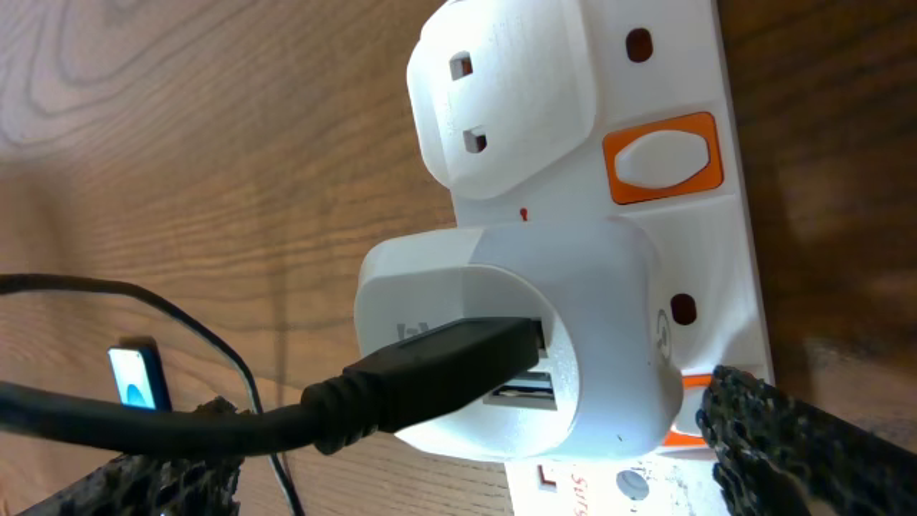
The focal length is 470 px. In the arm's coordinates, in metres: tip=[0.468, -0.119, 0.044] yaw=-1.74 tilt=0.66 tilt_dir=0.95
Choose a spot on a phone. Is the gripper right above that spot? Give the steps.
Phone: at (132, 356)
Spot straight below the gripper: (453, 426)
Offset right in the image ~ -0.318 m
Offset up in the image ~ -0.075 m (measured parallel to the ground, though from here the point appears above the landing spot)
Image right, in the arm's axes = (cos(yaw), sin(yaw)) = (cos(-1.74), sin(-1.74)) = (-0.168, -0.986)
Image up, in the arm's axes = (-sin(yaw), cos(yaw)) = (0.986, -0.168)
Move = offset right * image right + offset up * image up = -0.318 * (-0.168, -0.986) + (-0.075) * (0.986, -0.168) = (-0.021, 0.326) m
New position = tip + move = (0.468, -0.119) + (-0.021, 0.326) = (0.447, 0.207) m
Distance to move = sqrt((-0.021)**2 + 0.326**2) = 0.327 m
Lined up (within 0.02 m)? 0.327 >= 0.02, so no
